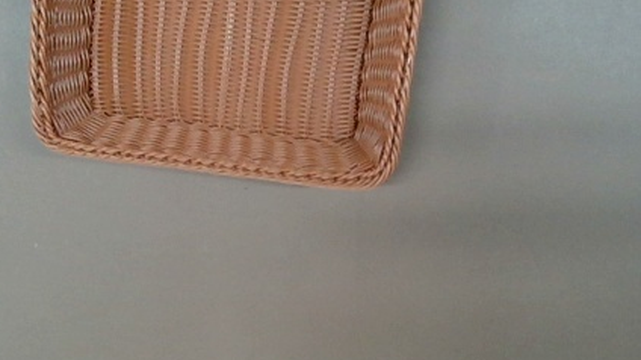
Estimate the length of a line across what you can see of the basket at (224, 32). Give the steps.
Real size: about 34.4 cm
Edge pixels: (33, 8), (413, 55)
Size in the image = sqrt((413 - 33)^2 + (55 - 8)^2) = 383 px
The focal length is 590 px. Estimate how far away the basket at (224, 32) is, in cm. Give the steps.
Distance = focal length * real size / size in the image = 590 * 34.4 / 383 = 53.0 cm
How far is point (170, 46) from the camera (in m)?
0.587
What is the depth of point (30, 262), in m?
0.637
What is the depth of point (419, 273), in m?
0.636
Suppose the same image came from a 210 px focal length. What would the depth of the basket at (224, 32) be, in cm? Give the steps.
Distance = focal length * real size / size in the image = 210 * 34.4 / 383 = 18.9 cm
